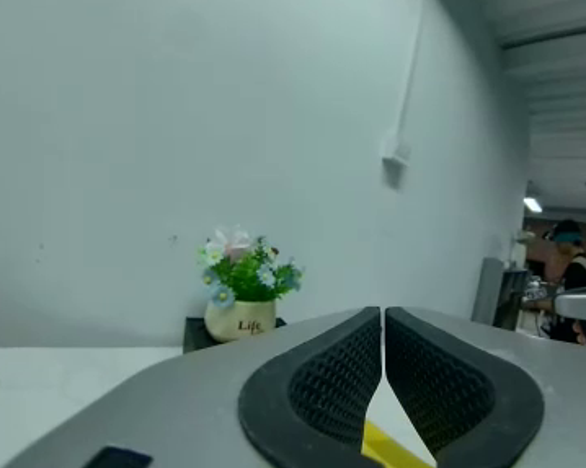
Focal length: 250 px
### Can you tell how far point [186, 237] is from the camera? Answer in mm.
roughly 497 millimeters

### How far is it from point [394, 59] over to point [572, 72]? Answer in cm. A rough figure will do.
roughly 178 centimeters

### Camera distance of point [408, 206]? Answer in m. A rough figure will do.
roughly 0.77 meters

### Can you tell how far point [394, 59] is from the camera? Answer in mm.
roughly 622 millimeters

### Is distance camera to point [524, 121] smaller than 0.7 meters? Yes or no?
no

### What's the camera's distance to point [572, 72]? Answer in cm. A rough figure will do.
roughly 79 centimeters

